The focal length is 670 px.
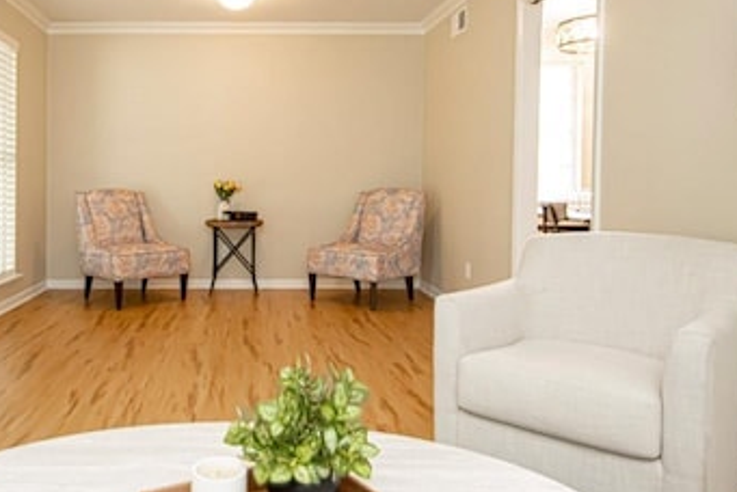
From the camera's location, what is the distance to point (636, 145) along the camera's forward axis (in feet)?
9.87

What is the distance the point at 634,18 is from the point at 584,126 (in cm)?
448

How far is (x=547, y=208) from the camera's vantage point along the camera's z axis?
612 cm

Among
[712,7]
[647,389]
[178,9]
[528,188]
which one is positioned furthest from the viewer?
[178,9]

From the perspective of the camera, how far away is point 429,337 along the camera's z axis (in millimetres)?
4469

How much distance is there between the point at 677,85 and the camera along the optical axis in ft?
9.00

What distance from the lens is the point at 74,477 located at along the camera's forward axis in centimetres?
129

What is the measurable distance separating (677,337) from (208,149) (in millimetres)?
4706

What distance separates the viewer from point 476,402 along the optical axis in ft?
7.07

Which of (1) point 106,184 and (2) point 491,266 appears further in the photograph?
(1) point 106,184

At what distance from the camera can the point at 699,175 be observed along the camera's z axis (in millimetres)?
2662

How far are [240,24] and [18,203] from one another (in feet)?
8.14

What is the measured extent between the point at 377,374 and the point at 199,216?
117 inches

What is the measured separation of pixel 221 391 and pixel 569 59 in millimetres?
5706

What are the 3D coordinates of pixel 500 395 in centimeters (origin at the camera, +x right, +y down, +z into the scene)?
(37, 43, 210)

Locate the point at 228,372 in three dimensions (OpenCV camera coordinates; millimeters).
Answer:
(-744, 653, 3457)

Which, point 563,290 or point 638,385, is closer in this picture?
point 638,385

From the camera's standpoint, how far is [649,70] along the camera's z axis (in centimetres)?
290

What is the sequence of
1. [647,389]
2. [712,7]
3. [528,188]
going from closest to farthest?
[647,389]
[712,7]
[528,188]

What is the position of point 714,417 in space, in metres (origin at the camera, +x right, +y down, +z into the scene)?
(0.83, 0.41, 1.87)

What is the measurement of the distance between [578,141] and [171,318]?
4.78 metres

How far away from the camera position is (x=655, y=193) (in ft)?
9.53
